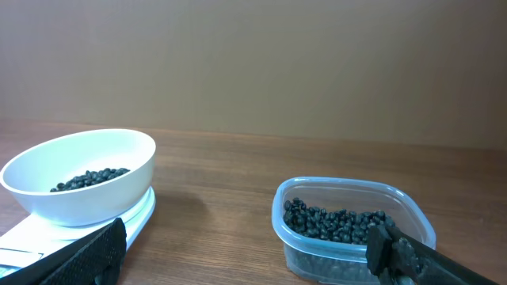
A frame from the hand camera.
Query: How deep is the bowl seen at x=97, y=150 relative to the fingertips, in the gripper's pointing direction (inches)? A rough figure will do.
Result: Approx. 11 inches
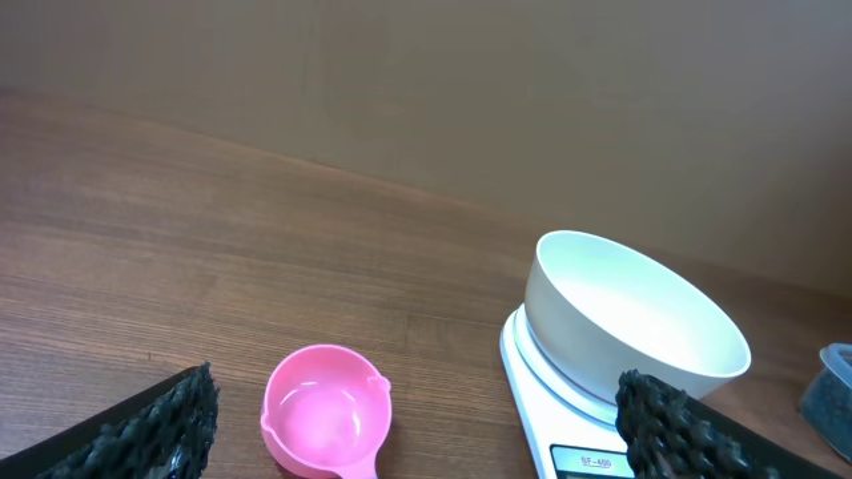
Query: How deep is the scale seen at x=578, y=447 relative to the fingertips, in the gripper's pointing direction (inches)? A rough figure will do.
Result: Approx. 5 inches
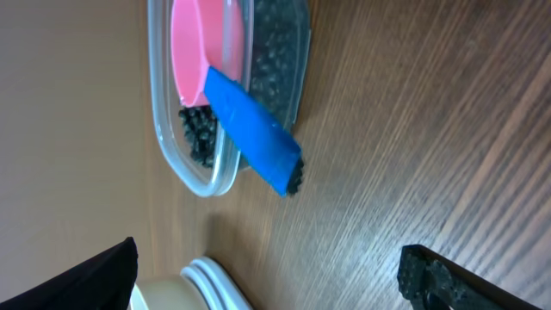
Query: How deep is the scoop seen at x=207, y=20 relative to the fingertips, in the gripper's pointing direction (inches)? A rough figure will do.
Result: Approx. 4 inches
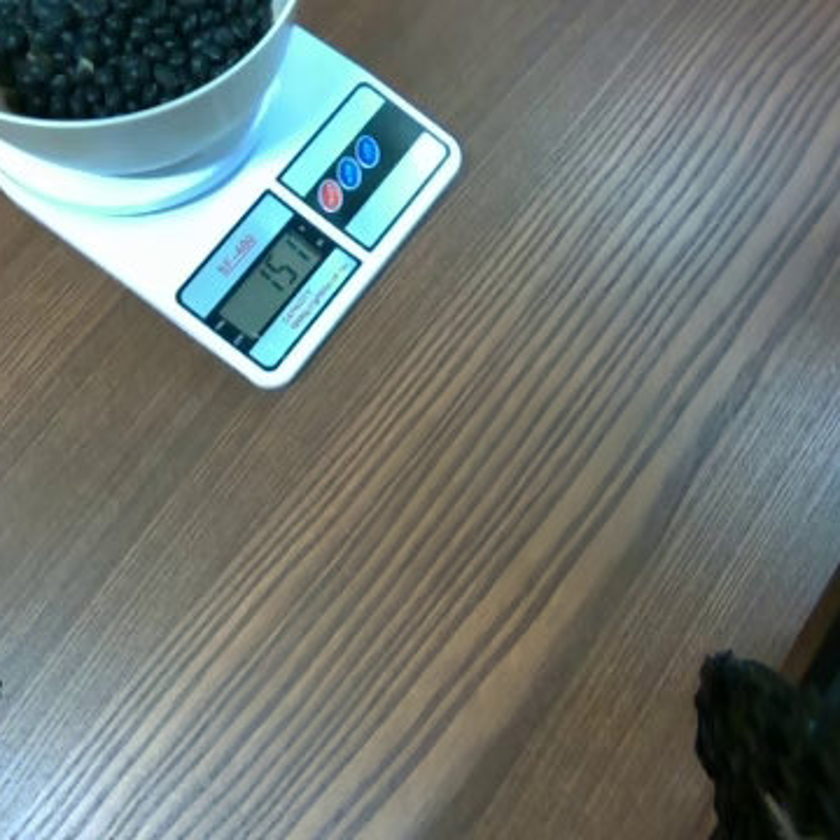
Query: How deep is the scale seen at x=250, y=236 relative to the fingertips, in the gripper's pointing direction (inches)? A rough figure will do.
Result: Approx. 11 inches
